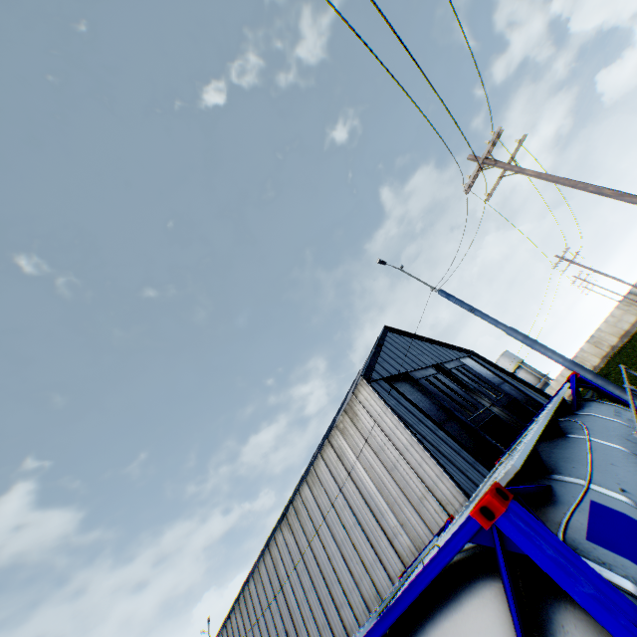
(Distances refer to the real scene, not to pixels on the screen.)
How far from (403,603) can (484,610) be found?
0.61m

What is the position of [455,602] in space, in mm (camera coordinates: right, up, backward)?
(1075, -2232, -2502)

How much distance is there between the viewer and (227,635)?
31.6 m

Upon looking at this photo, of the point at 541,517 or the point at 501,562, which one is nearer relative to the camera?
the point at 501,562

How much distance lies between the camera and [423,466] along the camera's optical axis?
55.2 feet

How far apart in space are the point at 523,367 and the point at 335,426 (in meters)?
51.2

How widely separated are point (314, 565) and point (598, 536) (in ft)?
85.0

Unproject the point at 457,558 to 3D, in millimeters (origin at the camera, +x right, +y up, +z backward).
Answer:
(1144, -1981, -2625)

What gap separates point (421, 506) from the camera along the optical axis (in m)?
16.6

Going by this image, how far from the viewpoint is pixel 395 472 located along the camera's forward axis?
59.6ft

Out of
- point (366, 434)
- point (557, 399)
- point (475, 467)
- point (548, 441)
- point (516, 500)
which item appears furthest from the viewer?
point (366, 434)

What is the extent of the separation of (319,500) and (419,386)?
11.3 m

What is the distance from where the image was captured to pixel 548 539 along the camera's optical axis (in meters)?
2.01

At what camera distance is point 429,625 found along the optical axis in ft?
8.63

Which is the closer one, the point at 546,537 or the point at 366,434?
the point at 546,537

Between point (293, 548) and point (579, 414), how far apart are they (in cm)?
2612

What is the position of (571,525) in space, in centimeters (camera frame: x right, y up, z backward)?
(207, -169, -261)

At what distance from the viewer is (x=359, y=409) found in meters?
21.0

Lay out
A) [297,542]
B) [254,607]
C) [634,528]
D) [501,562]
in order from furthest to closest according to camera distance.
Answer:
1. [254,607]
2. [297,542]
3. [634,528]
4. [501,562]

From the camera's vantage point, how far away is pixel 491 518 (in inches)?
84.3

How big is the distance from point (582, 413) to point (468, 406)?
20309mm

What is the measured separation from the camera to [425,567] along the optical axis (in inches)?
97.1

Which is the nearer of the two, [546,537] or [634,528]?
[546,537]
